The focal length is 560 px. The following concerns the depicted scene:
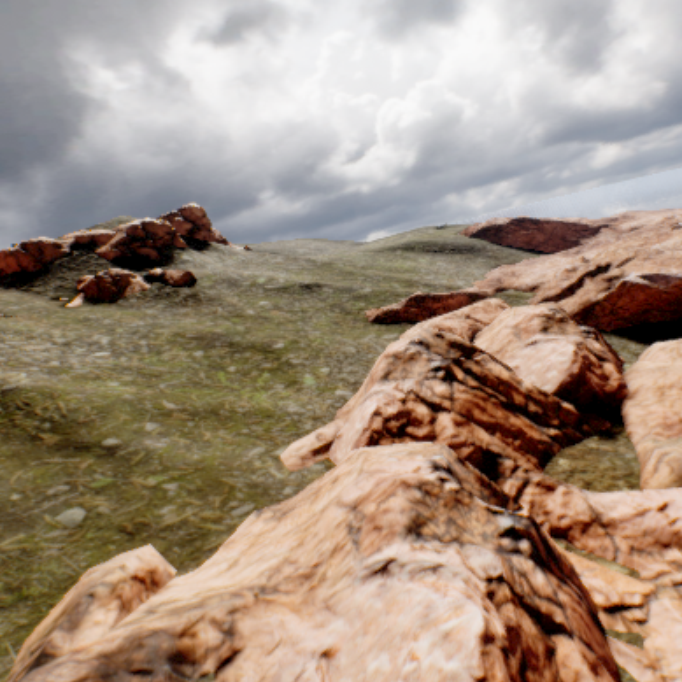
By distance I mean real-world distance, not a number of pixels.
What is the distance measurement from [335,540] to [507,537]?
6359 millimetres

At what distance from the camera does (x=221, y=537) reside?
28981 mm

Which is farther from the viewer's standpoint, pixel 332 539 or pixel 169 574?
pixel 169 574

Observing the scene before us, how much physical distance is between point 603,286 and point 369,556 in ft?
168

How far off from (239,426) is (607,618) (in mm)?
24065

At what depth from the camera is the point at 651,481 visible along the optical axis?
31.5 m

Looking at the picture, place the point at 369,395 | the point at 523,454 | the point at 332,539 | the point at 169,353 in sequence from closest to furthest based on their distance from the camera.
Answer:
the point at 332,539, the point at 523,454, the point at 369,395, the point at 169,353

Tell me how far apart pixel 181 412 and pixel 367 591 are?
2417 centimetres

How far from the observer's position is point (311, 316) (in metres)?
65.0

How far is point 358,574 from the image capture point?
67.0 ft

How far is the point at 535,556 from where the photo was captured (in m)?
20.6

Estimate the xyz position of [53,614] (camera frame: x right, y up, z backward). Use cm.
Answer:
(-1037, -975, -2341)

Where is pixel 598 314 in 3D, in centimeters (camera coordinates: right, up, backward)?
(2862, 297, -6003)

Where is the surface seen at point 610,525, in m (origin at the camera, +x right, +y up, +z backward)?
(13.36, -8.90, -28.15)

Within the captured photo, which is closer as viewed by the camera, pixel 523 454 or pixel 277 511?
pixel 277 511

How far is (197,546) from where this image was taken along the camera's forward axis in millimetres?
28416

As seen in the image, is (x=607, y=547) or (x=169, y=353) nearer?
(x=607, y=547)

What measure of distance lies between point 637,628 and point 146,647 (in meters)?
18.2

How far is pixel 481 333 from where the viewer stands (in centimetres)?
5427

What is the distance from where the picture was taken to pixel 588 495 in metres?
30.3

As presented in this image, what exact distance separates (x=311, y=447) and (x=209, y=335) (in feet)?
79.9

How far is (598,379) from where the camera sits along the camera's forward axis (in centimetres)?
4207

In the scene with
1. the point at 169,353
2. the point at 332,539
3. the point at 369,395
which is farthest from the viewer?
the point at 169,353
